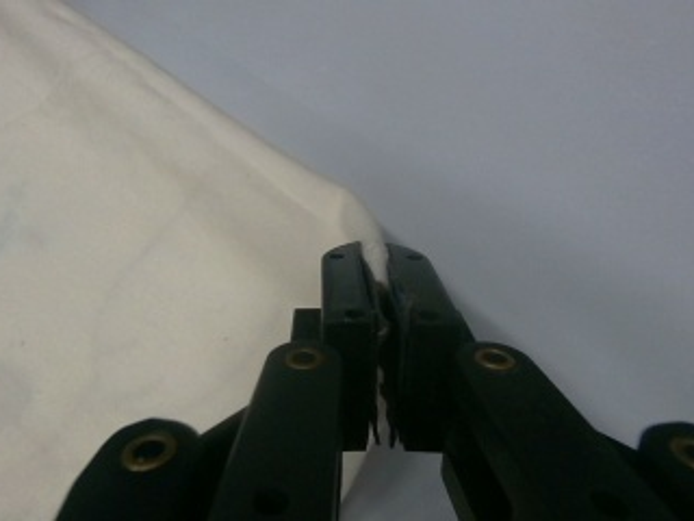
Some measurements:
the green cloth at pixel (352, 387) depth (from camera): not in frame
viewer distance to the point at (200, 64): 19 cm
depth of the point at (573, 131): 17 cm
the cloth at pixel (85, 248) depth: 15 cm
